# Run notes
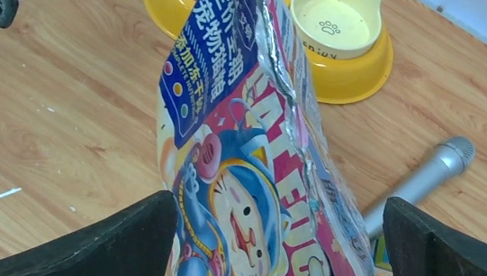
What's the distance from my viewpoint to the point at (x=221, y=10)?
0.282 m
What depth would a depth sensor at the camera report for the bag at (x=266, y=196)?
0.216 m
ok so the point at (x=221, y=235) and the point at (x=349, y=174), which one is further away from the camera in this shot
the point at (x=349, y=174)
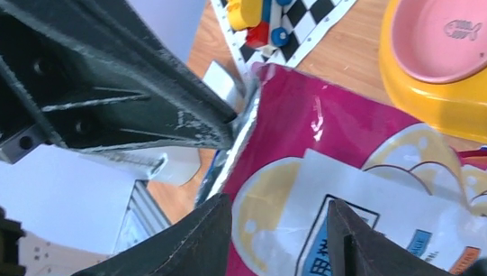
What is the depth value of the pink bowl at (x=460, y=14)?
0.364 m
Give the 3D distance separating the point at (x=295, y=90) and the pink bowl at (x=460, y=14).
0.302 m
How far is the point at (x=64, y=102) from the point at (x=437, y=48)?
0.349 m
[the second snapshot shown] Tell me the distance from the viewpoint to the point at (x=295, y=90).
0.158 m
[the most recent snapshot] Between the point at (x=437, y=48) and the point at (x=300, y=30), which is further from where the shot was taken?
the point at (x=300, y=30)
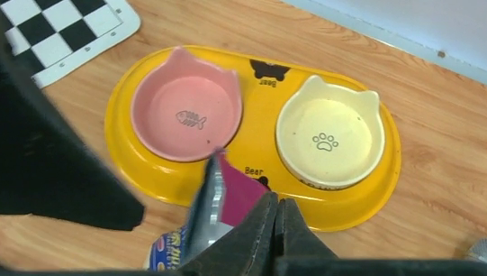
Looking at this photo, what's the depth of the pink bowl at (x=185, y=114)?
0.489 m
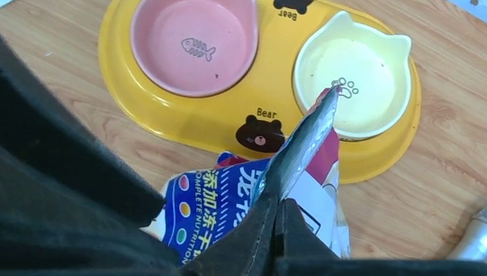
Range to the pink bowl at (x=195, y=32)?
0.438 m
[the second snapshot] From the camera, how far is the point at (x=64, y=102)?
0.171 m
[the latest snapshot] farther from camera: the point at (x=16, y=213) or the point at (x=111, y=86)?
the point at (x=111, y=86)
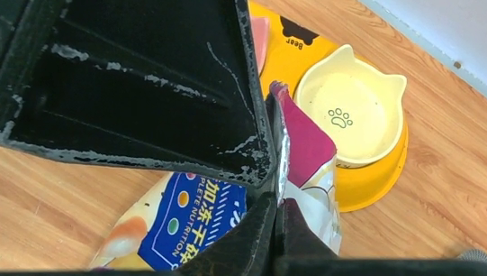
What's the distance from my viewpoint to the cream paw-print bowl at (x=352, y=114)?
0.447 m
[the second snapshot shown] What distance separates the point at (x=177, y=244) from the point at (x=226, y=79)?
0.575 m
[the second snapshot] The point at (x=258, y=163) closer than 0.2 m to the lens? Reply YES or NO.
YES
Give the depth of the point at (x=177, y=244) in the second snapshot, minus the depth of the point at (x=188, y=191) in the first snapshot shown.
-0.197 m
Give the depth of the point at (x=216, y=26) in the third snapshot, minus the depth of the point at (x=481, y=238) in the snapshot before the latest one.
0.145 m
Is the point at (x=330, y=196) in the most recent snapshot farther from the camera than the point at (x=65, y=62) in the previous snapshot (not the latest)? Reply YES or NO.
NO
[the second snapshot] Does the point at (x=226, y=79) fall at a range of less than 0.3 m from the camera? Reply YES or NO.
NO
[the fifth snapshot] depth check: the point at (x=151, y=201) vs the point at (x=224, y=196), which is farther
the point at (x=151, y=201)
